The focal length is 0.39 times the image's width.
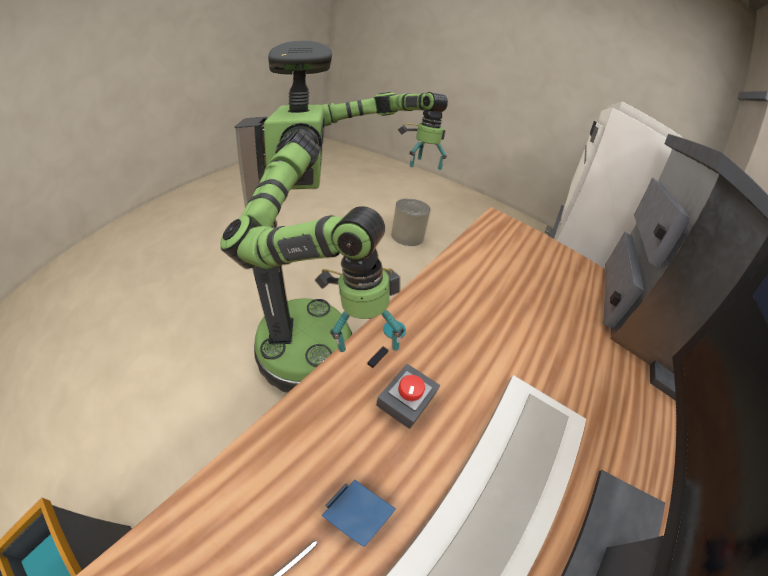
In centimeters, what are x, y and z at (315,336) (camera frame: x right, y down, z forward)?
(-36.2, 25.6, 152.6)

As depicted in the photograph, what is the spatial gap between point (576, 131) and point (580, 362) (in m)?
3.068

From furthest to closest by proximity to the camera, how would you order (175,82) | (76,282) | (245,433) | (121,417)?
1. (175,82)
2. (76,282)
3. (121,417)
4. (245,433)

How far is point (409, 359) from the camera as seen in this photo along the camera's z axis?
30.67 inches

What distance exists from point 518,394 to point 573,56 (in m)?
3.548

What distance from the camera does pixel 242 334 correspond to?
174.1 cm

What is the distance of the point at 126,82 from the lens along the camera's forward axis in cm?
178.2

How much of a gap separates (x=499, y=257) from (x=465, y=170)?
9.811ft

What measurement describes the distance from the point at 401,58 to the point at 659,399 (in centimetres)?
446.4

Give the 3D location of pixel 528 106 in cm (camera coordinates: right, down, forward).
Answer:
(168.8, -212.0, 273.3)

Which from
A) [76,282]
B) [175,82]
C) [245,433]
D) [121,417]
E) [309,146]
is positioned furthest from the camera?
[175,82]

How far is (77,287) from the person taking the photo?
1727 millimetres

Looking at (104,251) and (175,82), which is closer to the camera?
(104,251)

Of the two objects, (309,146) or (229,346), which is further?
(229,346)

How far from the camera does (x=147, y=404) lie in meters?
1.260

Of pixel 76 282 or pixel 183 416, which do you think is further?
pixel 76 282

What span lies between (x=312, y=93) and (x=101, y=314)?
434.0 centimetres

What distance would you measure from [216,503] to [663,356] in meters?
1.484

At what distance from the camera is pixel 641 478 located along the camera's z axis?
50.8 cm

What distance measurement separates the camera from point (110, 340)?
4.851 feet

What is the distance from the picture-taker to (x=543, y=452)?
57.4cm

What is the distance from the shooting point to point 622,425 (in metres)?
0.644

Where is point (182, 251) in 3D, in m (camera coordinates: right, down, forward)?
(-1.819, -0.329, 2.242)
